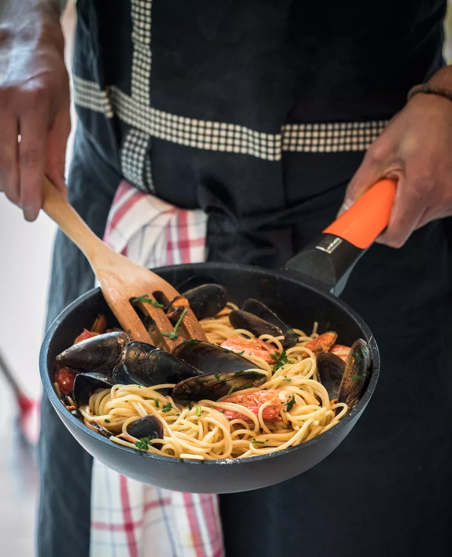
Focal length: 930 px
1. What's the span of the seafood pasta dish at pixel 212,382 along its longest direction in inches?
8.9 in
2. Guess how far the seafood pasta dish at pixel 212,382 is from the lens. [inches]
25.8 in
3. The mussel at pixel 217,385, length end to end in inches?
2.7 in
